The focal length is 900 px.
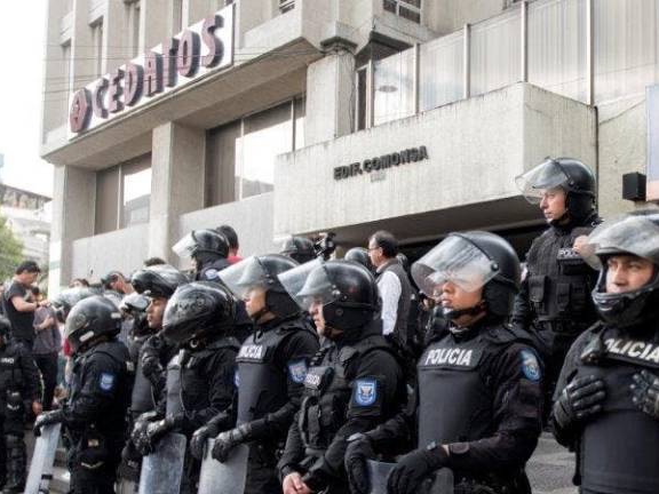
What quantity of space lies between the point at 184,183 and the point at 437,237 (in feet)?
25.5

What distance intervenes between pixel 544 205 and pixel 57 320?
6864 millimetres

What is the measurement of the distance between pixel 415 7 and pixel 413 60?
2254 millimetres

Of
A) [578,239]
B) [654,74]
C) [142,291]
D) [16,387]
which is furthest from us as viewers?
[654,74]

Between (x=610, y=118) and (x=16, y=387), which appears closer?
(x=16, y=387)

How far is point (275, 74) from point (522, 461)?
14681mm

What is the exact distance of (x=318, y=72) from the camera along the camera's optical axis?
16474mm

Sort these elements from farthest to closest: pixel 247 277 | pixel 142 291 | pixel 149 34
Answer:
1. pixel 149 34
2. pixel 142 291
3. pixel 247 277

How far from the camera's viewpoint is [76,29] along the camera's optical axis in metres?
25.1

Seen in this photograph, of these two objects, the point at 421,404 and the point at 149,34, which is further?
the point at 149,34

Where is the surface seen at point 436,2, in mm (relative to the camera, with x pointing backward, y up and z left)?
(-16784, 4578, -2005)

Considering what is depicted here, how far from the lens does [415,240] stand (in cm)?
1596

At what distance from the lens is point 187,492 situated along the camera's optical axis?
585 centimetres

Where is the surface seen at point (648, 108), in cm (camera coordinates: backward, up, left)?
(-1158, 180, -413)

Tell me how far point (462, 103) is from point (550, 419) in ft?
33.7

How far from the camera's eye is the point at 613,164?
12262mm

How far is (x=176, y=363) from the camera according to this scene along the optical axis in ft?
19.1

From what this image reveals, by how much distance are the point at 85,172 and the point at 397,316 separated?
2065cm

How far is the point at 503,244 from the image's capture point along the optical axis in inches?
158

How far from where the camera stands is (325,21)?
53.0 feet

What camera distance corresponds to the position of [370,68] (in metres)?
15.8

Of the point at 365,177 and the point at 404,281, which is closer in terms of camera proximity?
the point at 404,281

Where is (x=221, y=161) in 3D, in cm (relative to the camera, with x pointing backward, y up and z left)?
(-2118, 201, 255)
